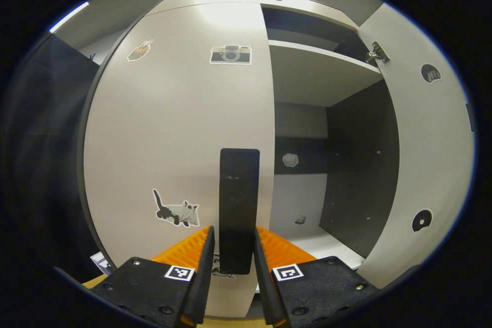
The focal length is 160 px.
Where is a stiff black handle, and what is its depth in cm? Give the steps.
Location: (239, 208)
Opposite edges: (218, 210), (256, 212)
Size in pixels = √((256 − 218)² + (212 − 210)²) = 38 px
Real size ≈ 3.1 cm
Depth = focal length × real size / size in pixels = 160 × 3.1 / 38 = 13.1 cm
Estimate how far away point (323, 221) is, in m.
0.419
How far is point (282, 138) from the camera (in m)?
0.454
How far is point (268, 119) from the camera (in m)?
0.160
